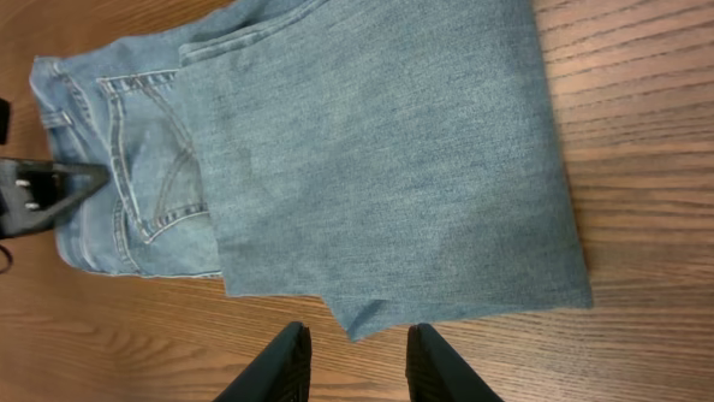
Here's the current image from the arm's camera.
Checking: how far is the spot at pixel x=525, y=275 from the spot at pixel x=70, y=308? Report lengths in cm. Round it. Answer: approximately 53 centimetres
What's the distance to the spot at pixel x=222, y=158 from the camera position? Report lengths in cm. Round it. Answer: approximately 29 centimetres
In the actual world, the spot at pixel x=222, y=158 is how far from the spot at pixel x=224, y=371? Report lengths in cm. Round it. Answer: approximately 21 centimetres
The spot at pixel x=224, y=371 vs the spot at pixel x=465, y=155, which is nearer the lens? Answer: the spot at pixel x=465, y=155
